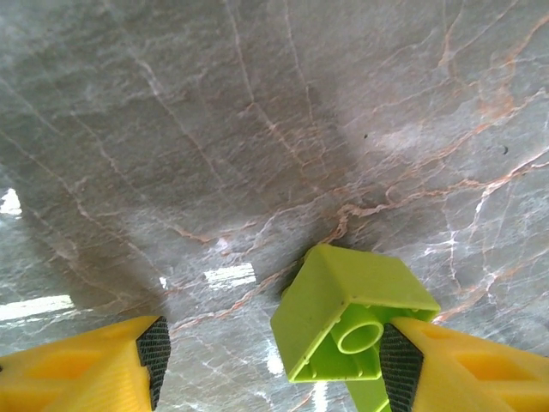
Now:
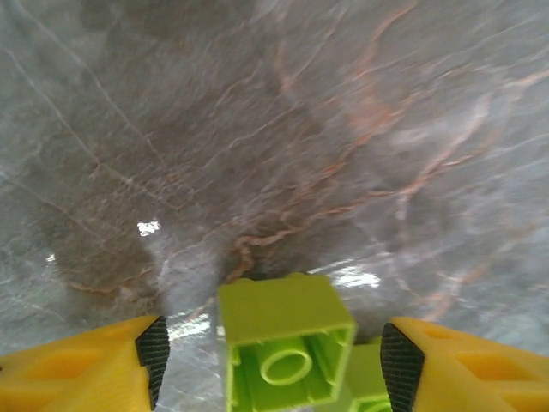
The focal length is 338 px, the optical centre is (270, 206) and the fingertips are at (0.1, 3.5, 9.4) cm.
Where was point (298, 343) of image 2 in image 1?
[381, 316]
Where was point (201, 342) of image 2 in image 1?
[267, 306]
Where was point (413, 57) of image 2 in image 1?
out of view
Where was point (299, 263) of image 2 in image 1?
[382, 239]
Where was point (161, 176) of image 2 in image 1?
[303, 128]
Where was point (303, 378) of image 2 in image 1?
[365, 350]
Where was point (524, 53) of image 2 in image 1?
out of view
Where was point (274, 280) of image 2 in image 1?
[361, 251]
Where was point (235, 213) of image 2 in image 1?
[351, 179]
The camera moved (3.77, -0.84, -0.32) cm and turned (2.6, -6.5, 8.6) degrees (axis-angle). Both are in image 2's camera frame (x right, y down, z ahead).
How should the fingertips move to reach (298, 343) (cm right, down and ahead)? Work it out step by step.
In image 1: (381, 316)
Lens distortion: small
With the camera's turn undone = (381, 316) rotated by (-2.6, 6.5, -8.6) degrees = (445, 317)
Shift in x = 445 - 298 = 147 px
Pixels from centre = 445 - 270 = 175 px
Depth = (focal length · move right - pixels from centre · move ahead) / shift = (338 · 3.77 - 175 · (-0.32)) / 147 = (1274.26 - (-56)) / 147 = 1330.26 / 147 = 9.0 cm
Right of the camera = (x - centre x) · depth / focal length = (298 - 270) · 9.0 / 338 = 0.7 cm
Down from the camera = (y - centre y) · depth / focal length = (343 - 206) · 9.0 / 338 = 3.6 cm
From the fingertips = (right, down, depth) - fingertips = (0.7, 3.6, 9.0) - (0.1, 3.5, 9.4) = (0.6, 0.1, -0.4) cm
Is that point where the fingertips would close? yes
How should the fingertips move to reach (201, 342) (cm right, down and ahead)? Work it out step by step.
In image 1: (267, 306)
Lens distortion: small
With the camera's turn undone = (267, 306) rotated by (-2.6, 6.5, -8.6) degrees = (322, 320)
Shift in x = 322 - 201 = 121 px
Pixels from centre = 322 - 270 = 52 px
Depth = (focal length · move right - pixels from centre · move ahead) / shift = (338 · 3.77 - 52 · (-0.32)) / 121 = (1274.26 - (-16.64)) / 121 = 1290.9 / 121 = 10.7 cm
Right of the camera = (x - centre x) · depth / focal length = (201 - 270) · 10.7 / 338 = -2.2 cm
Down from the camera = (y - centre y) · depth / focal length = (342 - 206) · 10.7 / 338 = 4.3 cm
From the fingertips = (right, down, depth) - fingertips = (-2.2, 4.3, 10.7) - (0.1, 3.5, 9.4) = (-2.3, 0.8, 1.3) cm
Is that point where the fingertips would close? maybe
